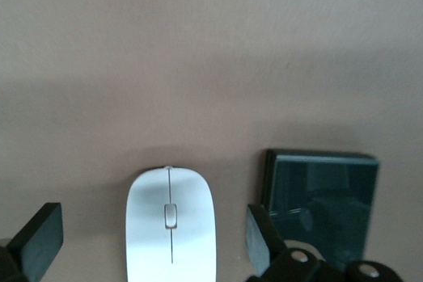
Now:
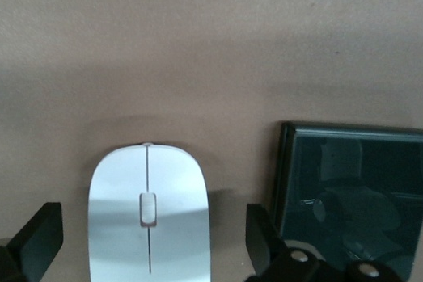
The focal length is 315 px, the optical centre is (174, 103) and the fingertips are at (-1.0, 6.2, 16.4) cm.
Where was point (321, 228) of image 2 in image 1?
[310, 236]
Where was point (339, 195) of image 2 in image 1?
[326, 205]
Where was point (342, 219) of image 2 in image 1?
[331, 228]
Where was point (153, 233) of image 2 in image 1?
[174, 234]
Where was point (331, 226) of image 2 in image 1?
[319, 234]
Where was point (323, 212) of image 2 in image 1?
[311, 221]
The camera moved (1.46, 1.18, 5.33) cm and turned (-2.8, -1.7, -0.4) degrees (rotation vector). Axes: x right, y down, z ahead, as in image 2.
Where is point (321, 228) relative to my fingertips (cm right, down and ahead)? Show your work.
In image 1: (310, 236)
Lens distortion: small
Without the rotation = (310, 236) rotated by (2.8, 1.7, 0.4) degrees = (318, 221)
Shift in y = 221 - 228 = -7 px, too small to triangulate
Depth ≈ 15.5 cm
Right of the camera = (x - centre x) × depth / focal length = (321 - 174) × 15.5 / 315 = 7.2 cm
Down from the camera = (y - centre y) × depth / focal length = (228 - 103) × 15.5 / 315 = 6.2 cm
From the fingertips = (right, down, depth) - fingertips = (7.2, 6.2, 15.5) - (-1.0, 6.2, 16.4) = (8.2, 0.0, -0.9) cm
Between the fingers? no
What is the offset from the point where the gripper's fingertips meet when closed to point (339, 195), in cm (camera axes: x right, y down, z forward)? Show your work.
In image 1: (326, 205)
Lens distortion: small
Without the rotation = (326, 205) rotated by (2.8, 1.7, 0.4) degrees = (335, 191)
Shift in x = 335 - 339 = -4 px, too small to triangulate
Depth ≈ 15.3 cm
Right of the camera = (x - centre x) × depth / focal length = (339 - 174) × 15.3 / 315 = 8.0 cm
Down from the camera = (y - centre y) × depth / focal length = (195 - 103) × 15.3 / 315 = 4.5 cm
From the fingertips = (right, down, depth) - fingertips = (8.0, 4.5, 15.3) - (-1.0, 6.2, 16.4) = (9.0, -1.7, -1.1) cm
Between the fingers? no
